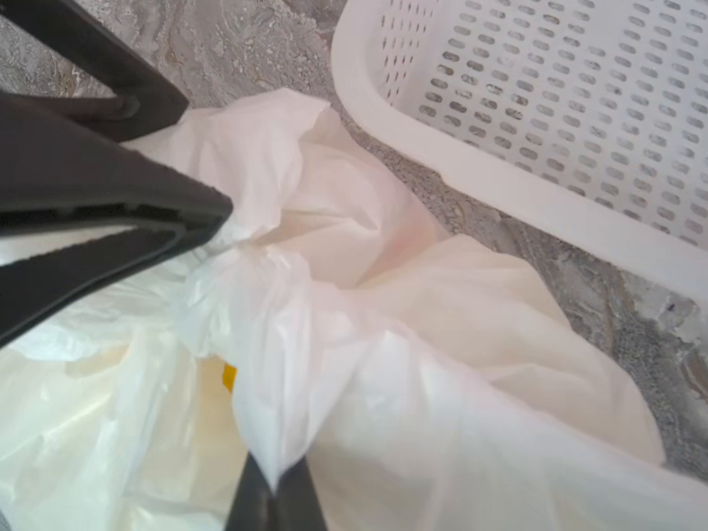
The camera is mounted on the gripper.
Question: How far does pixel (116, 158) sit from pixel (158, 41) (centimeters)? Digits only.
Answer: 26.0

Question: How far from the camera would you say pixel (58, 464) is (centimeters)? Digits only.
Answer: 12.8

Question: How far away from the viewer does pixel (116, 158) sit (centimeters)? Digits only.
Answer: 6.8

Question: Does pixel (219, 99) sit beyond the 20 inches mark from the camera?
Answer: no

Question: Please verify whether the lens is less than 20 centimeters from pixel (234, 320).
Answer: yes

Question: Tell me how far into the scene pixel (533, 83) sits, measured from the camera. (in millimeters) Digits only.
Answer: 288

